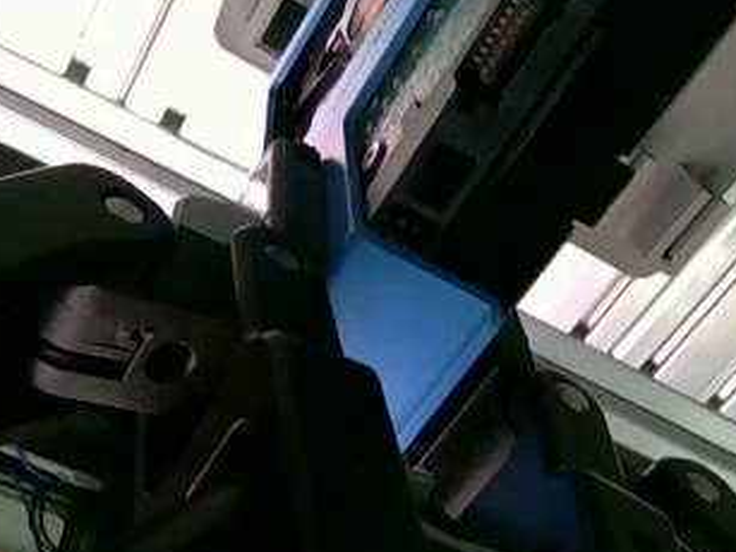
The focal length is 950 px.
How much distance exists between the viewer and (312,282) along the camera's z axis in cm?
11.6

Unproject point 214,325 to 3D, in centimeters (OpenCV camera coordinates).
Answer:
(-1.8, 0.6, 11.0)

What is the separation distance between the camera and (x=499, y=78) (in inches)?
4.92

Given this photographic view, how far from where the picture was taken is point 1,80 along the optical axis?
0.360 metres

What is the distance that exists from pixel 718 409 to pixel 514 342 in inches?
13.79

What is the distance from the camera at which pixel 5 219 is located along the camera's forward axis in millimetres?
100

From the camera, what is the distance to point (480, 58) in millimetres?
127

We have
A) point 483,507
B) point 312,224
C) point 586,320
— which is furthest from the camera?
point 586,320

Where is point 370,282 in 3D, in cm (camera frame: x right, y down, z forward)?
(0.0, 0.1, 13.2)

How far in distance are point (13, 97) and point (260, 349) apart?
0.309m

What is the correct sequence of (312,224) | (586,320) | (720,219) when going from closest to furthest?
(312,224) < (720,219) < (586,320)

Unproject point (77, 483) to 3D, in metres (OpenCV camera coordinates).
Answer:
(-0.372, 0.266, 1.185)

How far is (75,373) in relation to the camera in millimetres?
107

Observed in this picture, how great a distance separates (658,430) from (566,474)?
373 millimetres

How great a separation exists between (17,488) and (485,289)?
4.257 ft

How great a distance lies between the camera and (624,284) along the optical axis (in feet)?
1.369

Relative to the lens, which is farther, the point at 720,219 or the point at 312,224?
the point at 720,219

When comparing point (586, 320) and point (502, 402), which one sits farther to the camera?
point (586, 320)

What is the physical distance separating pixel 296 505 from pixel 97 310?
0.040 meters

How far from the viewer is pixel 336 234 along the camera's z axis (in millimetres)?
136

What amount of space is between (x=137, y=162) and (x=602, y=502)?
31.1cm

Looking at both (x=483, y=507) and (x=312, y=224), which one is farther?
(x=312, y=224)

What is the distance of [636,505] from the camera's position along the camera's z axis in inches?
4.00
